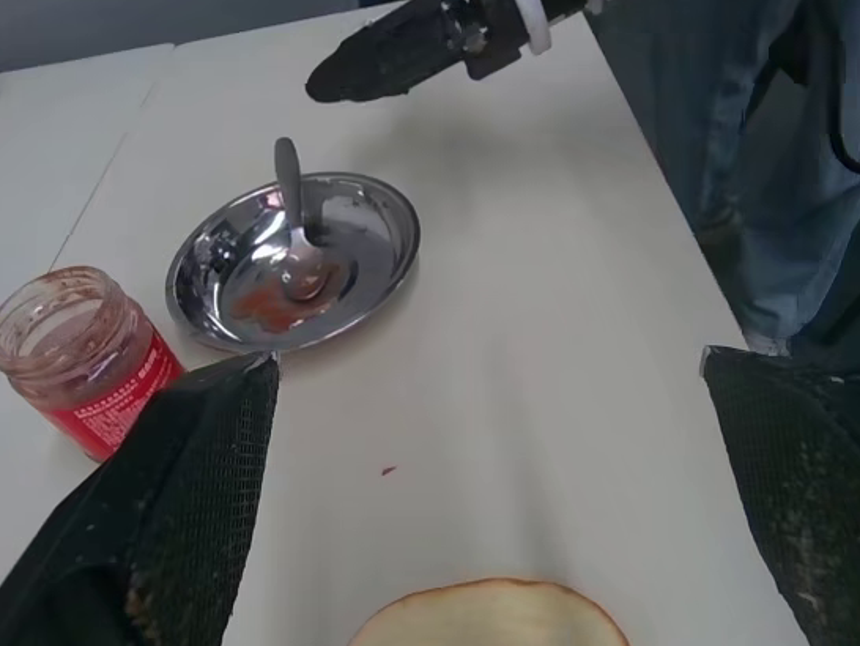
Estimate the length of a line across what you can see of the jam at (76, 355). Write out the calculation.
Physical span ≈ 5.6 cm
Endpoints: (33, 405), (129, 296)
Span in the image = √((129 − 33)² + (405 − 296)²) = 145 px
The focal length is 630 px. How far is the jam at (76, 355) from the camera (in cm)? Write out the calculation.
Depth = focal length × physical span / span in the image = 630 × 5.6 / 145 = 24.3 cm
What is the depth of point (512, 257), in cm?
34.6
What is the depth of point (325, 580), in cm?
23.8
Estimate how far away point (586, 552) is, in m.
0.230
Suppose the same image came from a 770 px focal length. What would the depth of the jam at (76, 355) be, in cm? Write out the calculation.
Depth = focal length × physical span / span in the image = 770 × 5.6 / 145 = 29.7 cm
